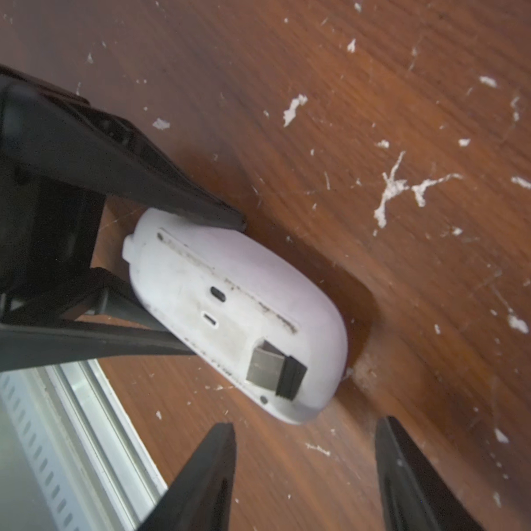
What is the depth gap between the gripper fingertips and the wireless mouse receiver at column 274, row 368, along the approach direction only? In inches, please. 0.7
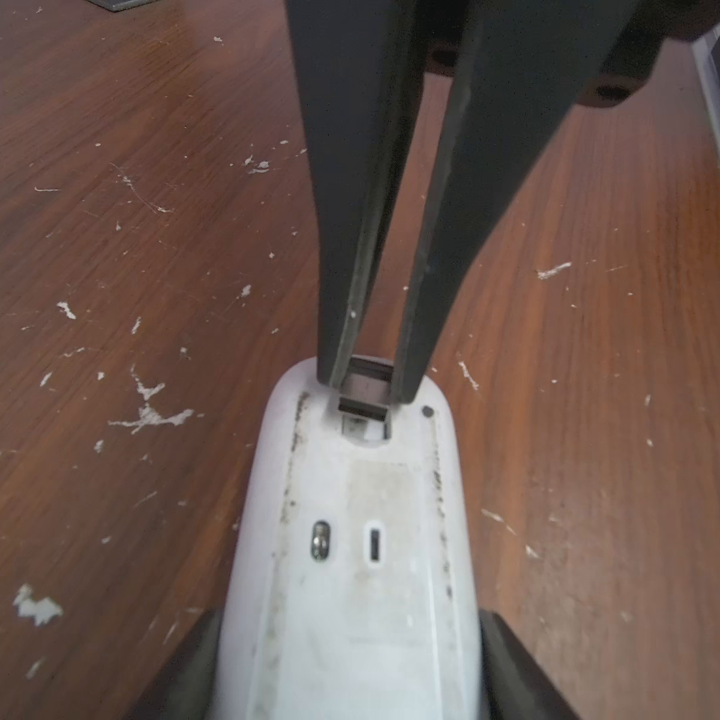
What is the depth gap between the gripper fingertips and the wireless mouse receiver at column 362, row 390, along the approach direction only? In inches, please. 1.4
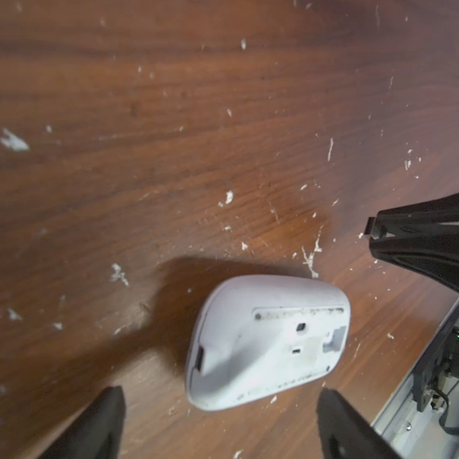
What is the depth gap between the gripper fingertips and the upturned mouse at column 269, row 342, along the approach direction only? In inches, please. 1.0
